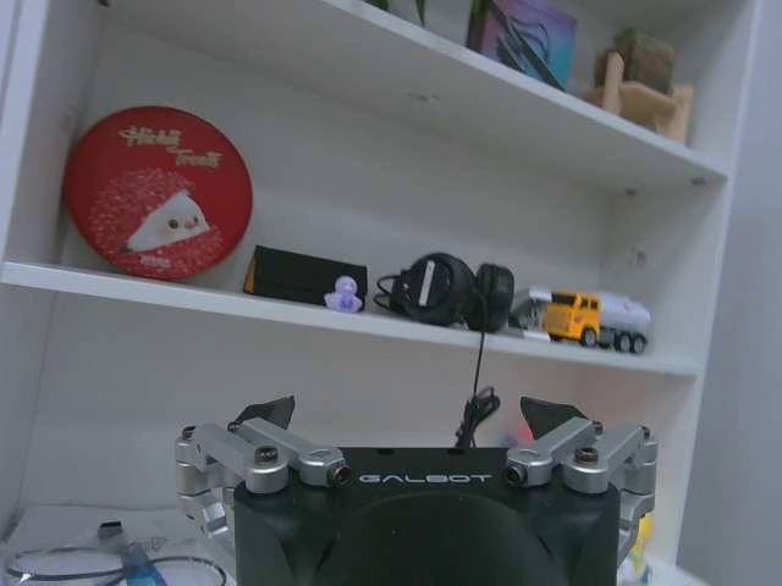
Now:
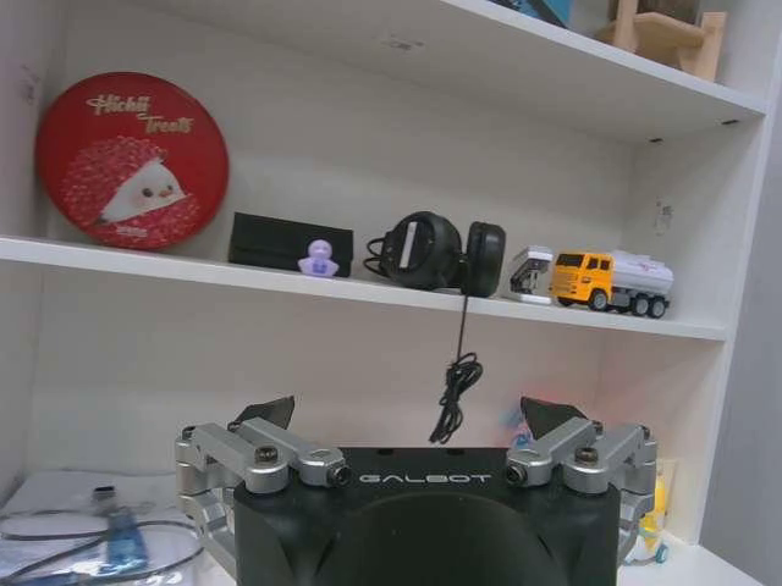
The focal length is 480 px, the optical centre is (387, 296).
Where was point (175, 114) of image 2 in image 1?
[204, 148]
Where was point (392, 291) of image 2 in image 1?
[417, 327]
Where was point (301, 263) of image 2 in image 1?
[327, 298]
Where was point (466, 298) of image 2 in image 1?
[482, 335]
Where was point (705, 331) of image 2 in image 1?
[681, 367]
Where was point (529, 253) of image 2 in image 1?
[530, 292]
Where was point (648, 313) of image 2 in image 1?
[630, 350]
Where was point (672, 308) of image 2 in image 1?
[650, 346]
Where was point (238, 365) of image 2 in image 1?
[245, 396]
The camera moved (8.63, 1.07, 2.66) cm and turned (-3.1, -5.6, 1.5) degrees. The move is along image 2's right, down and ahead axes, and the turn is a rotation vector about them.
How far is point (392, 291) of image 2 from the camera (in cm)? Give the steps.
Same point in image 1: (417, 327)
Lens distortion: small
Corrected for the turn = (417, 327) rotated by (3.1, 5.6, -1.5) degrees = (465, 300)
Parallax in x = 465 - 392 = 73 px
Pixels from centre = 465 - 387 = 78 px
Depth = (focal length * move right - pixels from centre * move ahead) / parallax = (480 * 8.63 - 78 * 2.66) / 73 = (4142.4 - 207.48) / 73 = 3934.92 / 73 = 53.9 cm
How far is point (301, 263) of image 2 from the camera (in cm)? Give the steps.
Same point in image 1: (327, 298)
Lens distortion: small
Corrected for the turn = (327, 298) rotated by (3.1, 5.6, -1.5) degrees = (374, 273)
Parallax in x = 374 - 301 = 73 px
Pixels from centre = 374 - 387 = -13 px
Depth = (focal length * move right - pixels from centre * move ahead) / parallax = (480 * 8.63 - (-13) * 2.66) / 73 = (4142.4 - (-34.58)) / 73 = 4176.98 / 73 = 57.2 cm
